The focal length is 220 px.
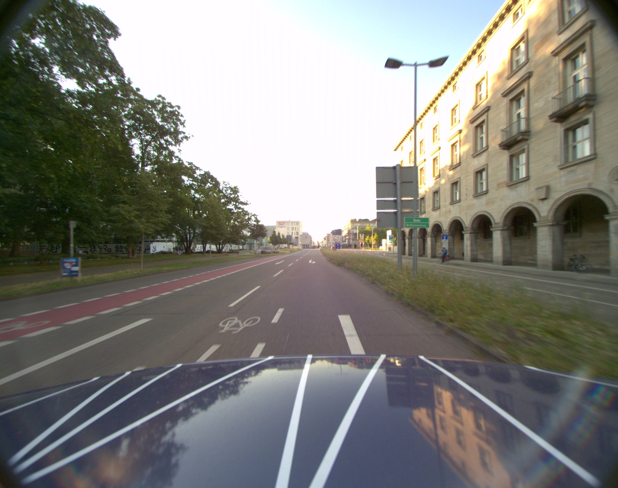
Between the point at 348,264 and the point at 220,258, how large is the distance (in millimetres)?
20878

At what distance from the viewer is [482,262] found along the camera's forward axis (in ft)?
68.2

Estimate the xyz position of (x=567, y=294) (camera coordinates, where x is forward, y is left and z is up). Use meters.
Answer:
(7.98, -9.47, -1.77)

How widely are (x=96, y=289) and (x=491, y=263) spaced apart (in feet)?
91.4

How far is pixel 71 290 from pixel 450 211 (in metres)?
30.6

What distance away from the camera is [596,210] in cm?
1425

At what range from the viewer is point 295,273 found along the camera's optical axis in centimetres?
1353

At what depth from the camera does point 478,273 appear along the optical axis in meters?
14.3

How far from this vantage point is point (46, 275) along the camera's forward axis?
42.7 feet

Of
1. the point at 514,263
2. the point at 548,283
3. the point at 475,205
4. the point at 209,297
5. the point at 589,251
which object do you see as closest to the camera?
the point at 209,297

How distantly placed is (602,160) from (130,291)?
23.9 metres

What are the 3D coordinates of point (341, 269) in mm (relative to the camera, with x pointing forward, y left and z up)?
(14846, -2140, -1587)

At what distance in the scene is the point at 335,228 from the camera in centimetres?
4040

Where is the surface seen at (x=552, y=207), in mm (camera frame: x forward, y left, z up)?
(13799, -15371, 2498)

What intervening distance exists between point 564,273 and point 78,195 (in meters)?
31.2

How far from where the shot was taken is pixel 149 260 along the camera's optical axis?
22421 mm

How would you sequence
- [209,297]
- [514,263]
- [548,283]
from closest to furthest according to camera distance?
[209,297], [548,283], [514,263]

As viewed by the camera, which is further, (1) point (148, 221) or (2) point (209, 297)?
(1) point (148, 221)

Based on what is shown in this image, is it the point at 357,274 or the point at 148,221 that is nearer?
the point at 357,274

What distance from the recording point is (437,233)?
33413 millimetres

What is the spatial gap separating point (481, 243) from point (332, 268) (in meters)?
19.9

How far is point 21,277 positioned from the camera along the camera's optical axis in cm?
1194

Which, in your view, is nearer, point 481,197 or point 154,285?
point 154,285
